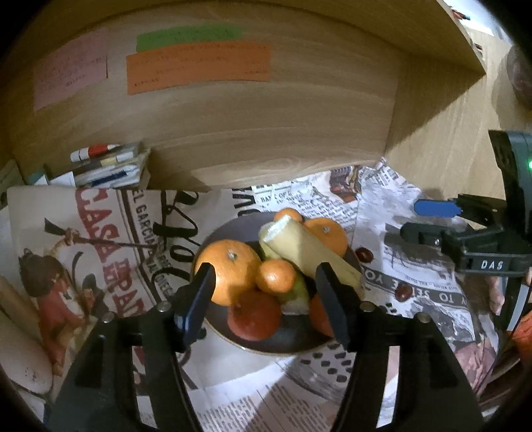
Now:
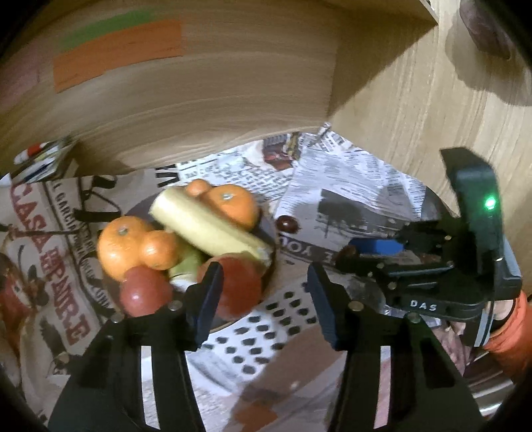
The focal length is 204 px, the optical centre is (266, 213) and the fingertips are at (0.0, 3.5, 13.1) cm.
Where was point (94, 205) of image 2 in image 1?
[173, 220]
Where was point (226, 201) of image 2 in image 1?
[326, 234]
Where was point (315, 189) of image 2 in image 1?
[379, 223]
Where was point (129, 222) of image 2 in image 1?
[236, 246]
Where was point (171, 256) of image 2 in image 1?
[290, 283]
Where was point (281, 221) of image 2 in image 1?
[360, 252]
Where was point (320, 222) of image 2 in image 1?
[386, 254]
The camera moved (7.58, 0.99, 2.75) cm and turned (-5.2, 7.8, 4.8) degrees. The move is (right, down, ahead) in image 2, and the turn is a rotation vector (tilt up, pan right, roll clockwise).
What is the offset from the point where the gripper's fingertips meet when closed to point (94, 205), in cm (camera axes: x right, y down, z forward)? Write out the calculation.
Same point in image 1: (173, 220)
Lens distortion: too large to triangulate
Depth ≈ 20.0 cm
Right of the camera ≈ -22.8 cm
Down from the camera ≈ -1.1 cm
Offset = (right, down, depth) - fingertips = (-22.8, -1.1, 20.0) - (0.0, 3.5, 13.1) = (-22.8, -4.6, 6.9) cm
If I closed now, would that point be between the fingertips? no
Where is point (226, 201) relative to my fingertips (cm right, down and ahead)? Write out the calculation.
Same point in image 1: (326, 234)
Lens distortion: small
Without the rotation = (326, 234) rotated by (5.2, -7.8, -4.8) degrees = (297, 211)
Parallax in x = 297 - 226 = 71 px
Pixels from centre = 297 - 266 = 31 px
Depth = (focal length · move right - pixels from centre · move ahead) / parallax = (204 · 7.58 - 31 · 2.75) / 71 = (1546.32 - 85.25) / 71 = 1461.07 / 71 = 20.6 cm
Right of the camera = (x - centre x) · depth / focal length = (226 - 266) · 20.6 / 204 = -4.0 cm
Down from the camera = (y - centre y) · depth / focal length = (201 - 213) · 20.6 / 204 = -1.2 cm
Offset = (right, down, depth) - fingertips = (-4.0, -1.2, 20.6) - (0.0, 3.5, 13.1) = (-4.0, -4.7, 7.5) cm
If I closed now, would that point be between the fingertips? no
